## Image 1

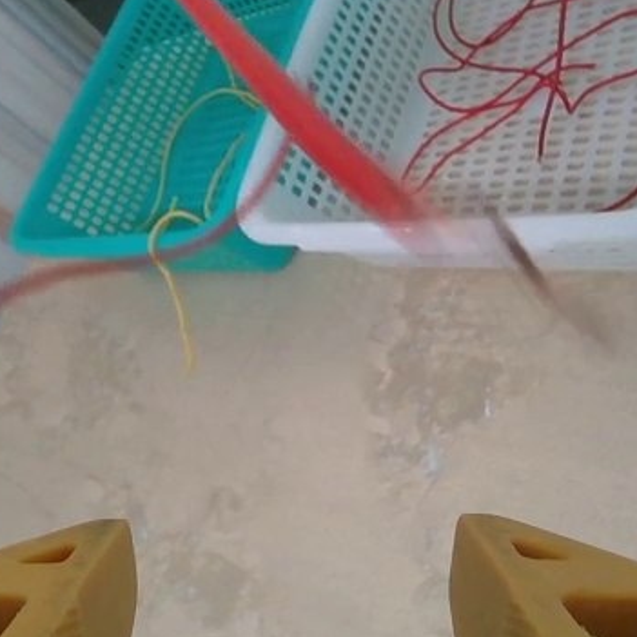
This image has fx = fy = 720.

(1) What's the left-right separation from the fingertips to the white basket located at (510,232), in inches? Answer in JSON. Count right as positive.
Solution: {"right_in": 3.8}
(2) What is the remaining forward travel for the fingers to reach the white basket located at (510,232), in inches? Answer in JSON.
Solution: {"value_in": 9.0}
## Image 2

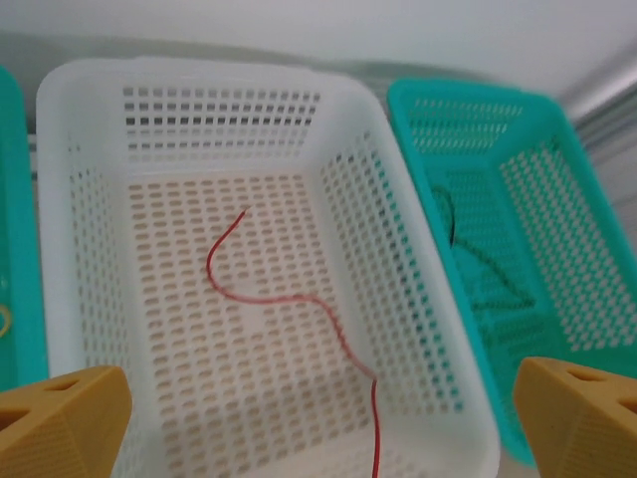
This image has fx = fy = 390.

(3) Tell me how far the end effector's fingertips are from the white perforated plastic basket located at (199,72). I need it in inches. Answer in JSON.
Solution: {"value_in": 10.7}
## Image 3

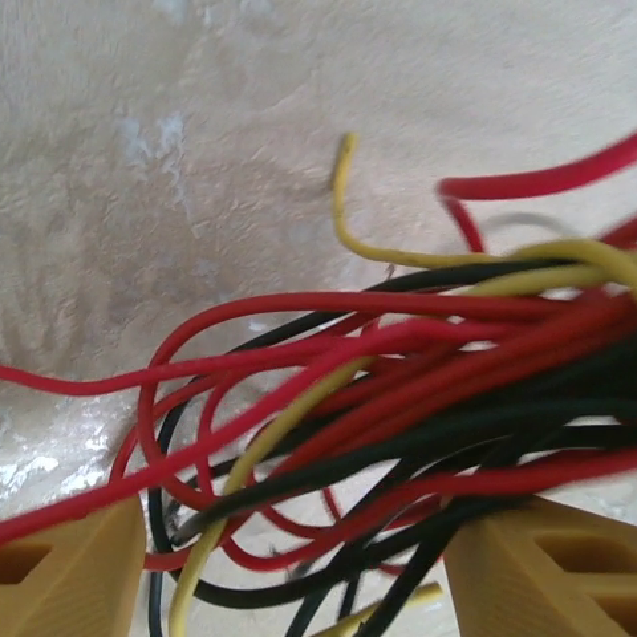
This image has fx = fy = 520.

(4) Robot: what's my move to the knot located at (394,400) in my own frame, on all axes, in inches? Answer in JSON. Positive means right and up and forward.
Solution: {"right_in": 0.6, "up_in": 1.2, "forward_in": -0.4}
